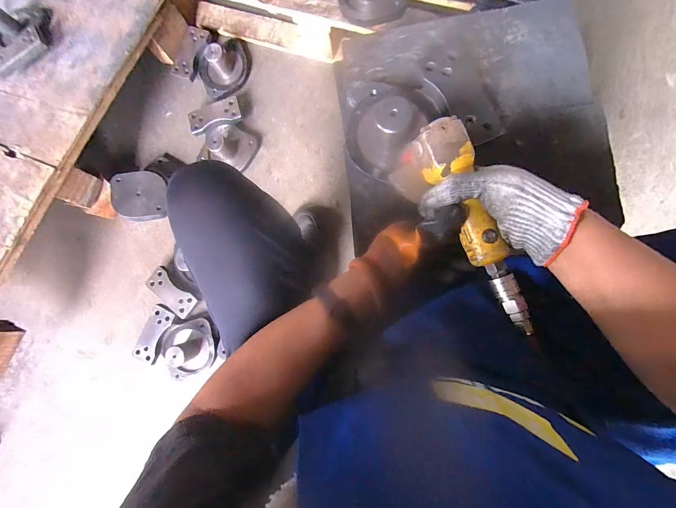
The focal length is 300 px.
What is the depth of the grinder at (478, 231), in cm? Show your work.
Edge pixels: (449, 117), (528, 335)
Physical size ≈ 25.7 cm
Apparent size = √((528 - 449)² + (335 - 117)²) = 232 px
Depth = focal length × physical size / apparent size = 300 × 25.7 / 232 = 33.2 cm
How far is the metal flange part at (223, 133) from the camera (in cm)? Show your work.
Edge pixels: (220, 99), (243, 171)
Physical size ≈ 20.2 cm
Apparent size = √((243 - 220)² + (171 - 99)²) = 76 px
Depth = focal length × physical size / apparent size = 300 × 20.2 / 76 = 79.7 cm
